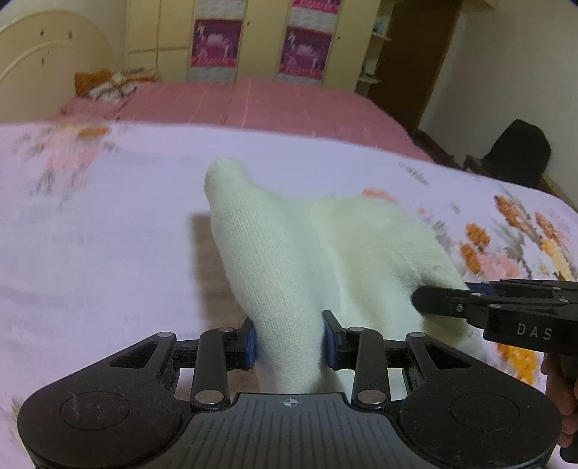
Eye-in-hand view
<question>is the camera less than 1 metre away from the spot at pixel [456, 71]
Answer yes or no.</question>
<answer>no</answer>
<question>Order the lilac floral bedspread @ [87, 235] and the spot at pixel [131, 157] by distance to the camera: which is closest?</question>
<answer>the lilac floral bedspread @ [87, 235]</answer>
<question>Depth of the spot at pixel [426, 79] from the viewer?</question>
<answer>~2.614 metres</answer>
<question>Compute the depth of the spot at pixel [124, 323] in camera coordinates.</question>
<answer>~0.189 metres</answer>
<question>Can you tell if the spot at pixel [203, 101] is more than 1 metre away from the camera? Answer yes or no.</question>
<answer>yes</answer>
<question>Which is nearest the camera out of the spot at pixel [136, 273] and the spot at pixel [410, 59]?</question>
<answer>the spot at pixel [136, 273]</answer>
